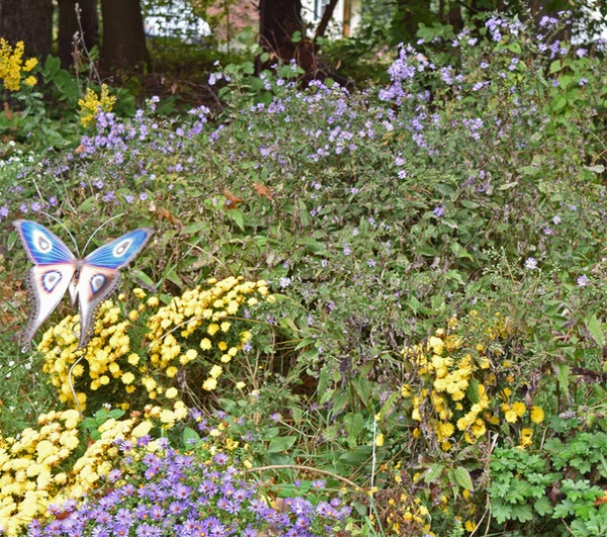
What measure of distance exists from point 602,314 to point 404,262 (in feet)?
2.66

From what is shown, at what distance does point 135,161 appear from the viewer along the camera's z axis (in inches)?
207

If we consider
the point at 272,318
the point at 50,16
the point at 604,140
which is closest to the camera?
the point at 272,318

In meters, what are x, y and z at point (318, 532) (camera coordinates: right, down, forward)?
(0.04, 0.74, 2.65)

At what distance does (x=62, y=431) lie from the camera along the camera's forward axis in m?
3.66

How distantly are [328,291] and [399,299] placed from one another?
1.25ft

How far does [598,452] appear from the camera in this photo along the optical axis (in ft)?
9.40

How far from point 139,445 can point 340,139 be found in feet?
7.29

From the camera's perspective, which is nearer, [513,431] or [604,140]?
[513,431]

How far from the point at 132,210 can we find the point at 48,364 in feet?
3.77

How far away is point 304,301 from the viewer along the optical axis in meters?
4.22

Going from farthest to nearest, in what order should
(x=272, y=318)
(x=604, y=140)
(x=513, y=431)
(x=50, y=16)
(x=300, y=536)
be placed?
(x=50, y=16) → (x=604, y=140) → (x=272, y=318) → (x=513, y=431) → (x=300, y=536)

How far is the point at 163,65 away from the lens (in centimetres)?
1240

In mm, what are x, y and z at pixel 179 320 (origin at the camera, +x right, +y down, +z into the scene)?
(-506, 210, 3846)

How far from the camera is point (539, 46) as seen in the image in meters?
5.03

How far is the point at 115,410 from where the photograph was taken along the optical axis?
3.61 meters

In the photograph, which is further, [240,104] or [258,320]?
[240,104]

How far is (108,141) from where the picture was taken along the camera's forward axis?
5340 millimetres

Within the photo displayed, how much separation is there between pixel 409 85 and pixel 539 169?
2.64 feet

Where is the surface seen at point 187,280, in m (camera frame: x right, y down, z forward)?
(-0.55, 0.06, 4.47)

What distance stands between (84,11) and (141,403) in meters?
9.17

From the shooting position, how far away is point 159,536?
2.53m

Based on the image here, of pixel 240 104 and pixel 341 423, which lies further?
pixel 240 104
